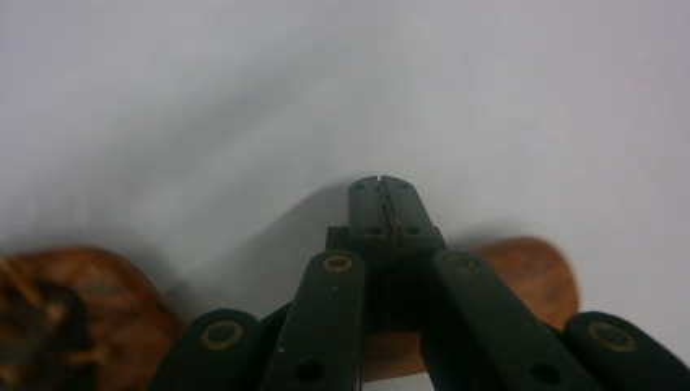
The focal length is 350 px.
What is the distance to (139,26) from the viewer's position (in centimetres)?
11.5

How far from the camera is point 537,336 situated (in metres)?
0.05

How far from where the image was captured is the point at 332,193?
112 millimetres

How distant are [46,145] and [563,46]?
178 millimetres

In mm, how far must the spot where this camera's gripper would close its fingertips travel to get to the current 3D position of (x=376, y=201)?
26

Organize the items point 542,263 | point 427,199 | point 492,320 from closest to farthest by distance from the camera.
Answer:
1. point 492,320
2. point 542,263
3. point 427,199

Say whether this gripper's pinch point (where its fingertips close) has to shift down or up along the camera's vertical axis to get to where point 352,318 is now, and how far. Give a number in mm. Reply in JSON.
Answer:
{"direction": "down", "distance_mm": 17}

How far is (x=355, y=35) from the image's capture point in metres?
0.12

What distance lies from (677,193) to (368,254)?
0.12 m

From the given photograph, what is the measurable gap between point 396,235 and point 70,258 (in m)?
0.09

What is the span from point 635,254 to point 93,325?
16.7 centimetres

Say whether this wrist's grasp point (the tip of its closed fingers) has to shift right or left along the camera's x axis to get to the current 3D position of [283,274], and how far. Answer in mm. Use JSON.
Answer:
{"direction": "left", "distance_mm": 28}

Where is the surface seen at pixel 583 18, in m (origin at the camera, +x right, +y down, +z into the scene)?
(0.090, -0.067, 0.133)

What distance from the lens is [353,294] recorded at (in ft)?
0.20

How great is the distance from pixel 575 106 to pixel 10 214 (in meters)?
0.18

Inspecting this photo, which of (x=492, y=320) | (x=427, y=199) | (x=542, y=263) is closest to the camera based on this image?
(x=492, y=320)

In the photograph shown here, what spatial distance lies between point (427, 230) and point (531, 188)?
0.06 meters

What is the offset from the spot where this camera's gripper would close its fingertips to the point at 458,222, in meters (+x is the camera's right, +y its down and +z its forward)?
(0.027, 0.007, 0.003)

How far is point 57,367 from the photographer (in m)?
0.09

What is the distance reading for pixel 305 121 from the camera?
115 millimetres

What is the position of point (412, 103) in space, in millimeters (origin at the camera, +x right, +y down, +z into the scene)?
(23, -31, 120)

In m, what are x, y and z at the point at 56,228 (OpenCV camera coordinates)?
(-0.084, 0.010, 0.102)

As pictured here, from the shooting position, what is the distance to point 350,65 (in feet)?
0.39

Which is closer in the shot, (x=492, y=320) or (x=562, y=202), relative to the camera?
(x=492, y=320)

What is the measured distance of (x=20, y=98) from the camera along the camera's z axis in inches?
4.22

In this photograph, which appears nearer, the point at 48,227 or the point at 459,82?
the point at 48,227

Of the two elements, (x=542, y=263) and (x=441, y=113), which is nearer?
(x=542, y=263)
